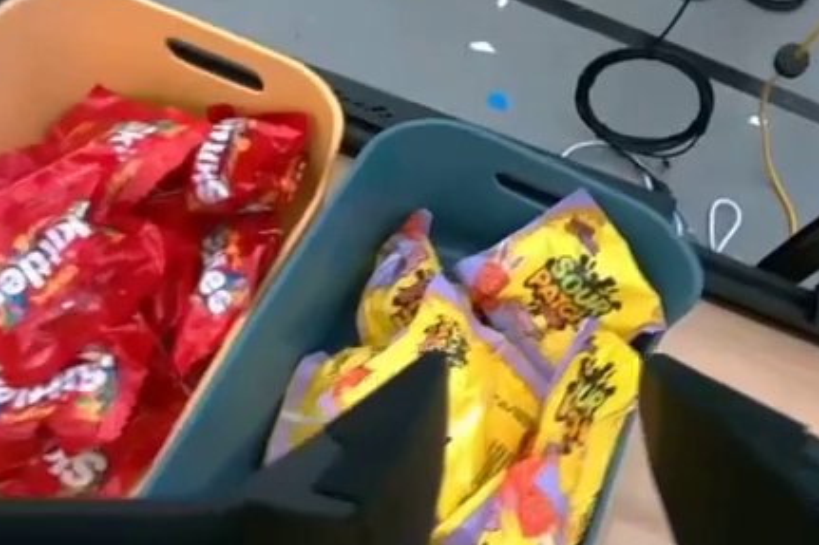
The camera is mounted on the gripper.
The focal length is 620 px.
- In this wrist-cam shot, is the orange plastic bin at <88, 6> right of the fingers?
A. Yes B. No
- B.
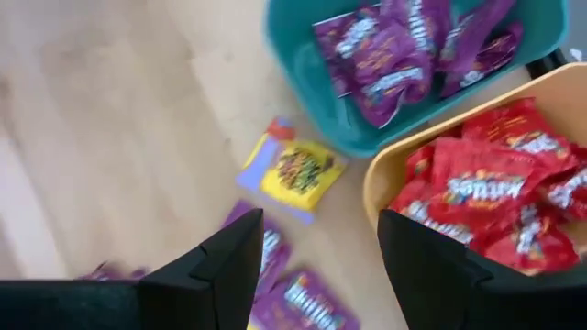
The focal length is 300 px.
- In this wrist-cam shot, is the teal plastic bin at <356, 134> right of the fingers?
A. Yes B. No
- A.
